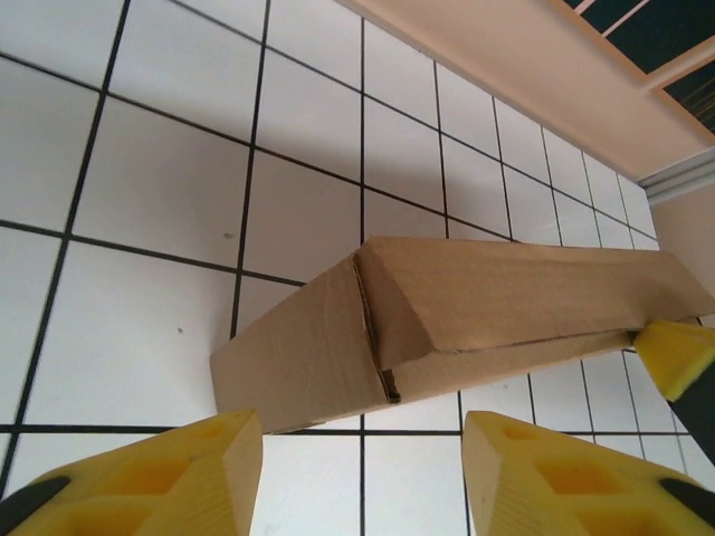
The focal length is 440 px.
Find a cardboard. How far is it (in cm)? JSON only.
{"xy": [416, 318], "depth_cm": 13.1}
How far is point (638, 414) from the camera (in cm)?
52.9
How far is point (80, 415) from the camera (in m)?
0.223
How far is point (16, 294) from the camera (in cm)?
22.2
